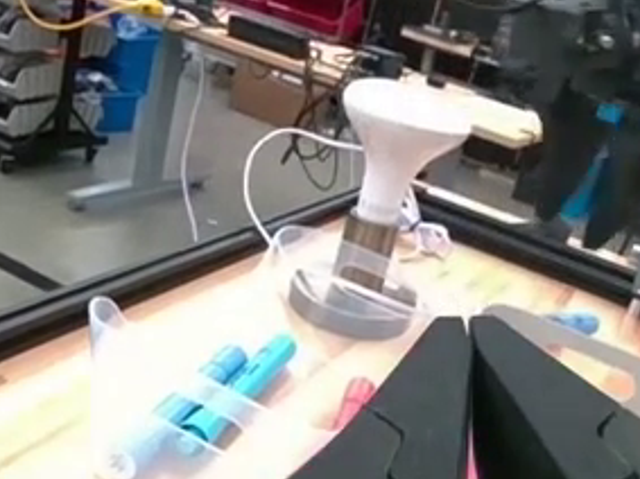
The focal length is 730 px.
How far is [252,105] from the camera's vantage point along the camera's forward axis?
14.422 feet

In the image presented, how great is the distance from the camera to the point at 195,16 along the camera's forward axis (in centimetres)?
257.3

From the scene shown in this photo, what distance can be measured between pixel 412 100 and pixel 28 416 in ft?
1.052

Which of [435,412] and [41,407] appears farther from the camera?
[41,407]

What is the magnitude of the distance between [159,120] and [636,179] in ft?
9.364

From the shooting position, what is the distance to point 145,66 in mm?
3523

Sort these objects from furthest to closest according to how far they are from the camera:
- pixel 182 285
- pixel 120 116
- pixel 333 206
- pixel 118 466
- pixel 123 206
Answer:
1. pixel 120 116
2. pixel 123 206
3. pixel 333 206
4. pixel 182 285
5. pixel 118 466

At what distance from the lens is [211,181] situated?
3427mm

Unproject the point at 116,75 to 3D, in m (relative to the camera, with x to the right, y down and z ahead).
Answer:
(-0.933, -0.765, 3.516)

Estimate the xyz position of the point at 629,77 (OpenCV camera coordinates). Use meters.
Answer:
(0.165, -0.086, 0.372)

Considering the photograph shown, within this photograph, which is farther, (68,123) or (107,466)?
(68,123)

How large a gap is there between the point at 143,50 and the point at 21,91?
2.104 feet

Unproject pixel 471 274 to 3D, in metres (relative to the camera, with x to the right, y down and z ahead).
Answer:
(0.151, 0.034, 0.715)

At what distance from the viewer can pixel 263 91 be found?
4.331 meters

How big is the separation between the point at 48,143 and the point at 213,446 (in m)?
3.156

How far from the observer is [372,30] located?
4.788 m

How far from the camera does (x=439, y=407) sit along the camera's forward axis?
0.074 m

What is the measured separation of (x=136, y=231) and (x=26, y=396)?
97.96 inches

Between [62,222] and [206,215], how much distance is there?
0.555m

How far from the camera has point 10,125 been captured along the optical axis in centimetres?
307.8

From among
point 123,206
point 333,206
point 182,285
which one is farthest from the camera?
point 123,206

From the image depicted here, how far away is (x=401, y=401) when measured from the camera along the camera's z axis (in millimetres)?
76

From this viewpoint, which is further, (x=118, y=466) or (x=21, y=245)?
(x=21, y=245)
